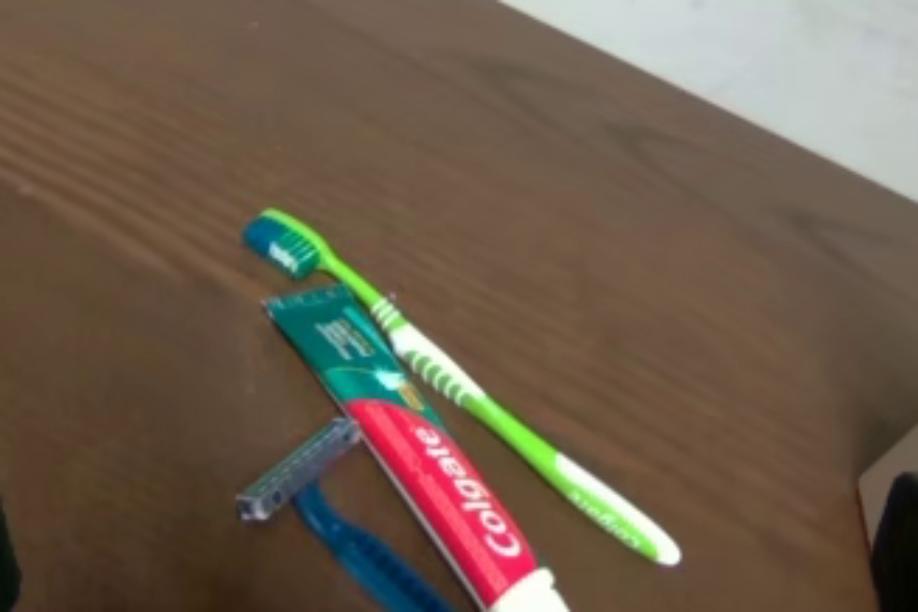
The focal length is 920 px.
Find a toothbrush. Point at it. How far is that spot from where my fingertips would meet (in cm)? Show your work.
Where the fingertips would meet: at (414, 527), depth ~ 9.5 cm
Toothbrush: at (282, 234), depth ~ 33.3 cm
Ahead = object depth - fingertip depth = 33.3 - 9.5 = 23.8 cm
Right of the fingertips ~ -5.0 cm
Down from the fingertips ~ -2.3 cm
Total distance = sqrt(ahead**2 + right**2 + down**2) = sqrt(23.8**2 + (-5.0)**2 + (-2.3)**2) = 24.4 cm
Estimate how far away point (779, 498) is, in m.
0.34
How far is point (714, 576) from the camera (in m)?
0.30
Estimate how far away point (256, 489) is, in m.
0.24
